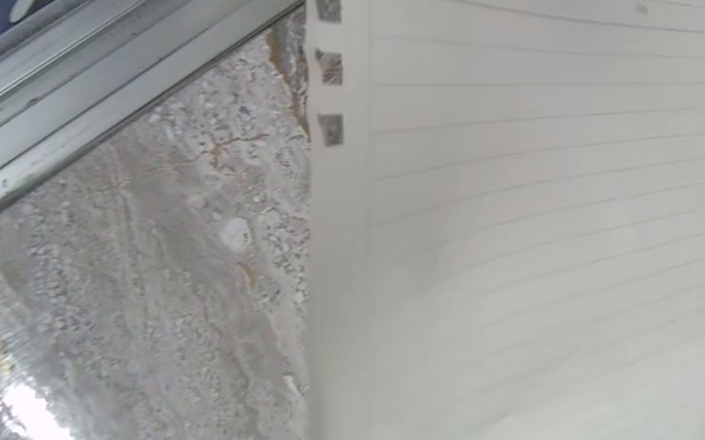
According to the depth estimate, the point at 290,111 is 19.4 centimetres from the camera.
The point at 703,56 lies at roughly 20.3 centimetres from the camera.
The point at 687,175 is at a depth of 20.0 centimetres.
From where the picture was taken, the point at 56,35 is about 18.8 centimetres away.
